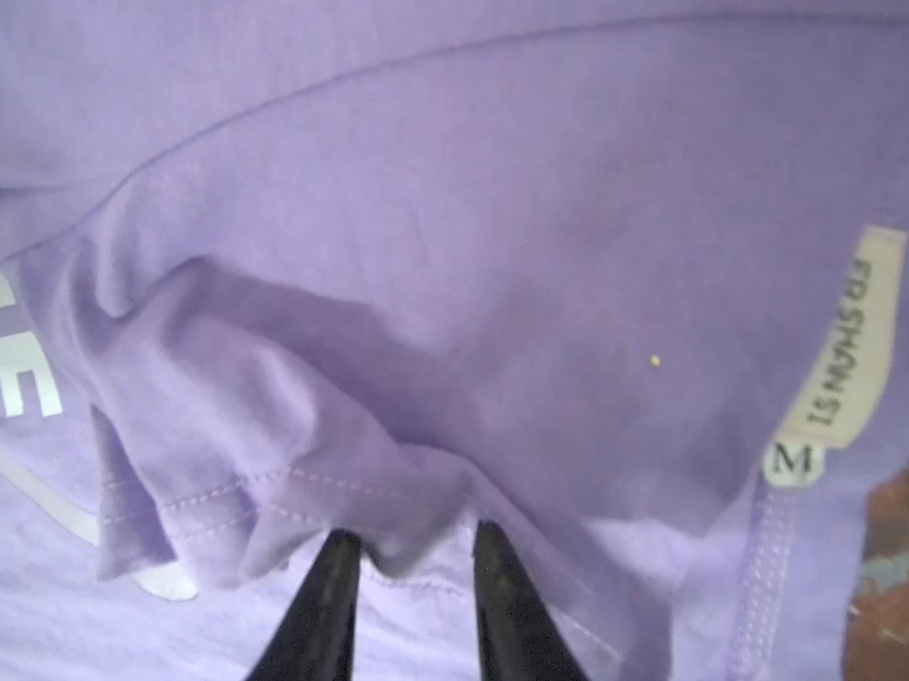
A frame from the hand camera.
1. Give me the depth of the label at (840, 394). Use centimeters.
8.0 centimeters
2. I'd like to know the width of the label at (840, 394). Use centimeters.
1.2 centimeters
